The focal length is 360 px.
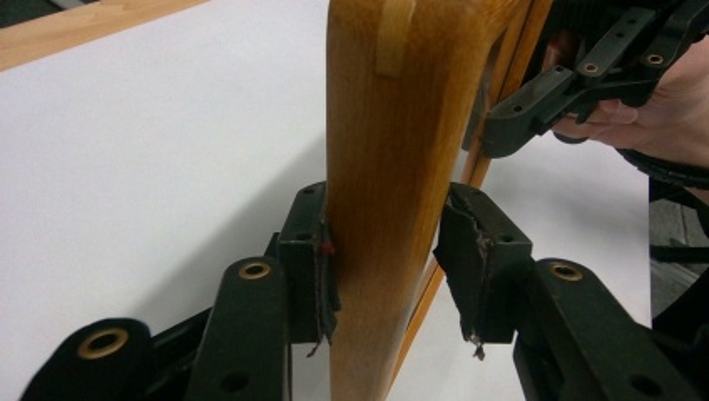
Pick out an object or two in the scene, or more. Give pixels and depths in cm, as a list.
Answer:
- rail [393,192]: 6.7 cm

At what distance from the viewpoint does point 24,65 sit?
11.03 inches

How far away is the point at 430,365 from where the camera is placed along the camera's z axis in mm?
207

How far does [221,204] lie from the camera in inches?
9.53

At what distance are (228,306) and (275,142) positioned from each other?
239 mm

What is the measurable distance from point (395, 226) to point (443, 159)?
1.7 cm

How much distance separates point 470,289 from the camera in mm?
78

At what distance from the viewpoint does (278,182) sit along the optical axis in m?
0.264

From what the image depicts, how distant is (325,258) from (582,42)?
190 mm

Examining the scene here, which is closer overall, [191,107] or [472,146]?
[472,146]

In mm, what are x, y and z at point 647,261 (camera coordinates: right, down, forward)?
(243, 50, 299)

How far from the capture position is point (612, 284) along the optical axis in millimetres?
275

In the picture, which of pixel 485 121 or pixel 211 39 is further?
pixel 211 39

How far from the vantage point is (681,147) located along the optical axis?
0.759 feet

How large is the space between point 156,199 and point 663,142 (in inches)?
12.95

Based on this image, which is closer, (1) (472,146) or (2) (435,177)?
(2) (435,177)

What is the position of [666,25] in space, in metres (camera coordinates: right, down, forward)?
(0.129, -0.072, 0.149)

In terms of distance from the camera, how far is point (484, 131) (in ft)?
0.478
